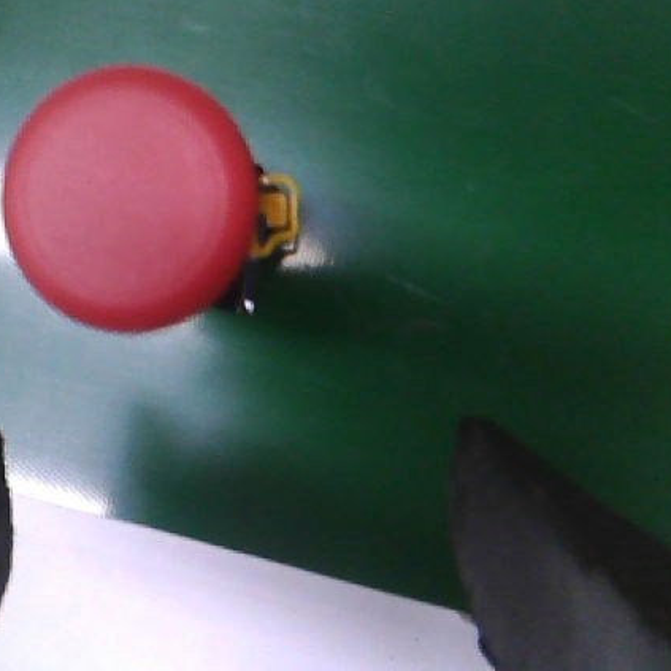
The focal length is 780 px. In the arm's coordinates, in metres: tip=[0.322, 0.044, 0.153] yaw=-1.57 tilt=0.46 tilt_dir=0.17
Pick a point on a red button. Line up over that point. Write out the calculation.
Red button: at (132, 178)
Where the gripper would land: (269, 433)
Offset right in the picture: about -0.010 m
Offset up in the picture: about 0.039 m
Picture right, in the arm's axes = (cos(yaw), sin(yaw)) = (cos(-1.57), sin(-1.57)) = (0.001, -1.000)
Picture up, in the arm's axes = (-sin(yaw), cos(yaw)) = (1.000, 0.001)
Move = offset right * picture right + offset up * picture up = -0.010 * (0.001, -1.000) + 0.039 * (1.000, 0.001) = (0.039, 0.010) m
Target = tip + move = (0.322, 0.044) + (0.039, 0.010) = (0.361, 0.054) m
Length of the move = sqrt(0.039^2 + 0.010^2) = 0.040 m
Lined up before moving (within 0.02 m)? 0.040 >= 0.02, so no
